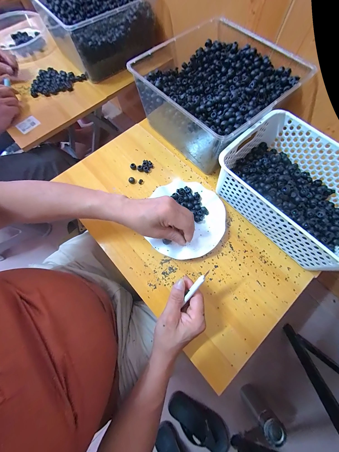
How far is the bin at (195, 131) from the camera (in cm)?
44.7
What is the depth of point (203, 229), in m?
0.39
